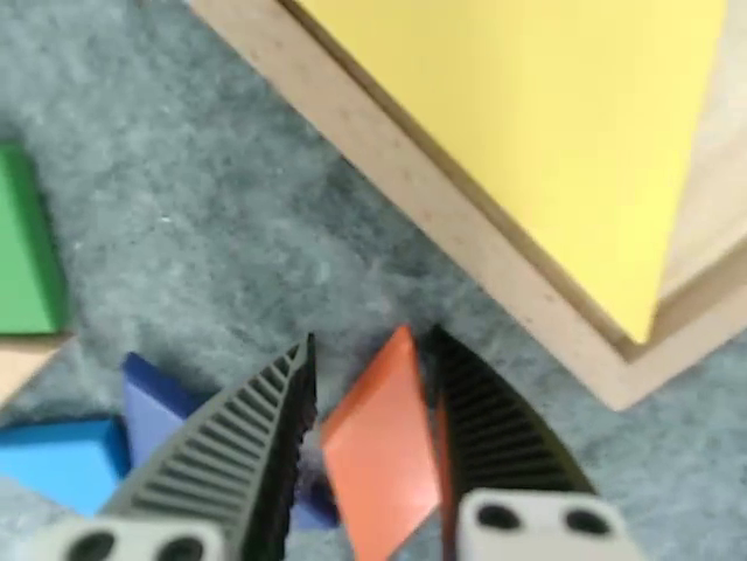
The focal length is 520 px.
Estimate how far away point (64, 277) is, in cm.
10.4
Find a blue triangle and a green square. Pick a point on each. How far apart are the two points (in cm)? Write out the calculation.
Blue triangle: at (74, 464), depth: about 11.7 cm
Green square: at (32, 285), depth: about 9.7 cm
Gap across the image: about 4.0 cm
Depth gap = 11.7 - 9.7 = 2.0 cm
Total distance = sqrt(gap across the image^2 + depth gap^2) = sqrt(4.0^2 + 2.0^2) = 4.5 cm
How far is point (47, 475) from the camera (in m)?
0.119
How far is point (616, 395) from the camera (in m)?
0.111
